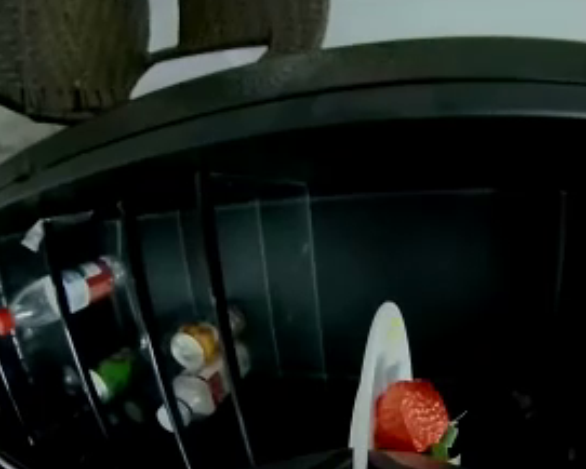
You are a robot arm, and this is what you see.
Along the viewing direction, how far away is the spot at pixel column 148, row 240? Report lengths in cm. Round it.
I'd estimate 54 centimetres.
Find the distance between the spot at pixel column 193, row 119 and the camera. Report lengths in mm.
160 millimetres, roughly.
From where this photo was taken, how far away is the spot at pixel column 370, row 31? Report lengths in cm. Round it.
57 centimetres from the camera.
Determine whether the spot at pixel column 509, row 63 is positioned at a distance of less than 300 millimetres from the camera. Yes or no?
yes
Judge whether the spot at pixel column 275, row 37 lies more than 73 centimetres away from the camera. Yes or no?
no
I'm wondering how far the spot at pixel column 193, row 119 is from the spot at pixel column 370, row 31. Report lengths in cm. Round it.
I get 56 centimetres.
